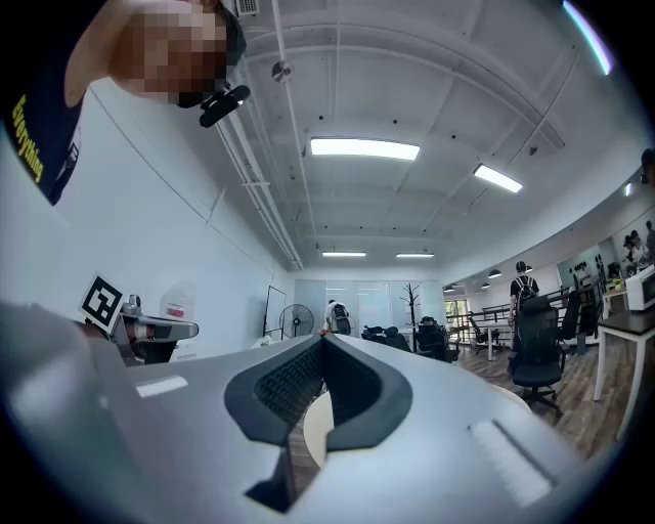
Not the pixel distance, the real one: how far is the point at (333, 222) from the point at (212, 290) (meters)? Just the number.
3.52
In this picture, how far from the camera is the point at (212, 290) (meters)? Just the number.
1.76
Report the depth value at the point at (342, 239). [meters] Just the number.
5.11
